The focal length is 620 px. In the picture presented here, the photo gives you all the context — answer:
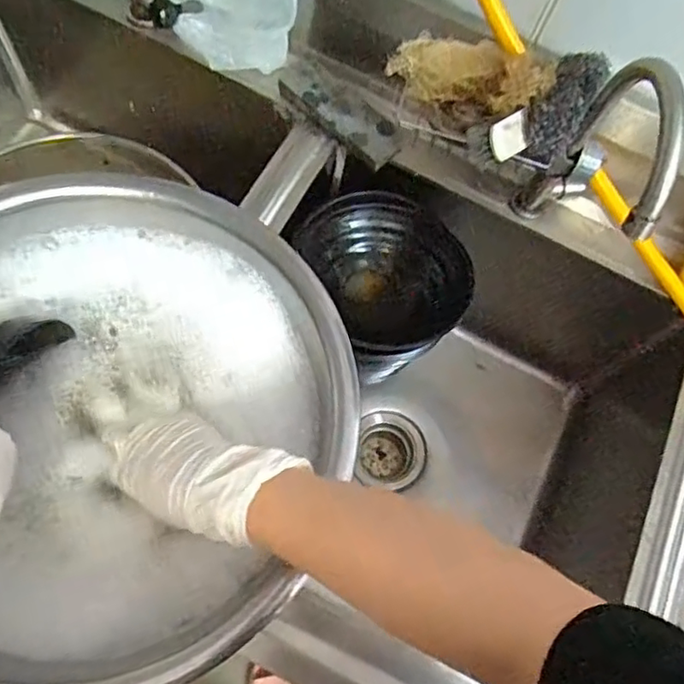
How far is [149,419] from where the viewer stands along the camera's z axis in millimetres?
484

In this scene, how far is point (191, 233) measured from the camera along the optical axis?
539 mm

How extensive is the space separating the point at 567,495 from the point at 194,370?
0.580 meters

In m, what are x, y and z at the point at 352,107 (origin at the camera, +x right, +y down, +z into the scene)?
(0.012, -0.263, 0.695)

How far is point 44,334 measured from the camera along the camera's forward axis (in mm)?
496

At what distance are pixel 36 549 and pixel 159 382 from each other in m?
0.147

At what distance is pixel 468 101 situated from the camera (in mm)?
611

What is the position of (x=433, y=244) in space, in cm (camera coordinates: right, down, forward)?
(10.6, -11.3, 71.3)

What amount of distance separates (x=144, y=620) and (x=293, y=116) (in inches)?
21.53

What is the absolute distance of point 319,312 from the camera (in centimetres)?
49.2

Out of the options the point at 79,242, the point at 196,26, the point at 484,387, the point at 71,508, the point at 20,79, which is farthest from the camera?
the point at 484,387

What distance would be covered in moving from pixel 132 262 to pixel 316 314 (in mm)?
170

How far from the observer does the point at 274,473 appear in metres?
0.382

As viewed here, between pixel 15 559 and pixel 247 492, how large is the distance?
0.622ft

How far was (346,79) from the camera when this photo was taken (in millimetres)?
712

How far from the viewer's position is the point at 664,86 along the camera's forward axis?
44.4cm

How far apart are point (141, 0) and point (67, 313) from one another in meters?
0.405

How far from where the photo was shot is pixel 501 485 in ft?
3.938

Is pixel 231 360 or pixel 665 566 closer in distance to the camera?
pixel 231 360

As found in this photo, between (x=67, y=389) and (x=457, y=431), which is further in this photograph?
(x=457, y=431)

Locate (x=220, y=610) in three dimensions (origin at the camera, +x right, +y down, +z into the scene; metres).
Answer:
(-0.083, 0.184, 0.424)

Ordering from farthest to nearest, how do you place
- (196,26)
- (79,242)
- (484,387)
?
(484,387) → (196,26) → (79,242)

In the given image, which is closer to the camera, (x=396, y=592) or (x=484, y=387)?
(x=396, y=592)
